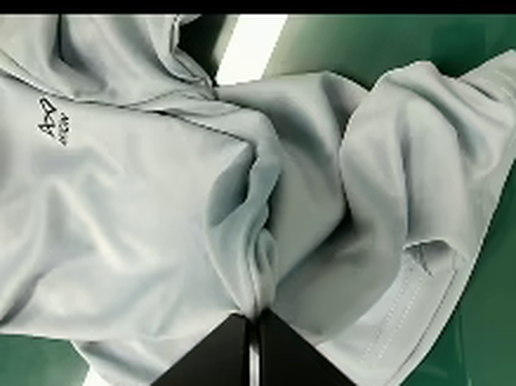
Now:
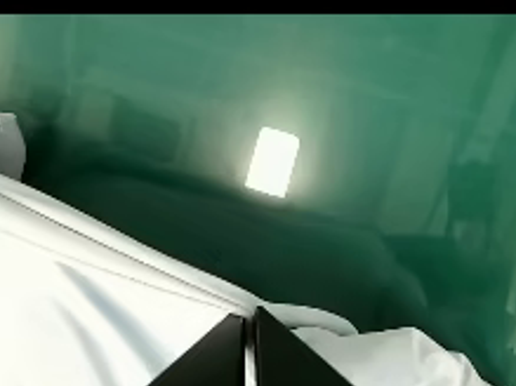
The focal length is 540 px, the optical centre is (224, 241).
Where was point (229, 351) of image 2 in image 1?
on the gripper
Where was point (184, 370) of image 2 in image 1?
on the gripper
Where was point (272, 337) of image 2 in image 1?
on the gripper
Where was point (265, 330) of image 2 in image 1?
on the gripper
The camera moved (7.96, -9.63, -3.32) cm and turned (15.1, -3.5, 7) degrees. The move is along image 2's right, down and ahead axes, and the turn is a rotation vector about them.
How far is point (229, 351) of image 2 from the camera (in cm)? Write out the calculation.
Same point in image 1: it moves with the camera, so can't triangulate
Depth ≈ 12.9 cm
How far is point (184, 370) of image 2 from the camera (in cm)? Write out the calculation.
Same point in image 1: it moves with the camera, so can't triangulate
Depth ≈ 12.0 cm
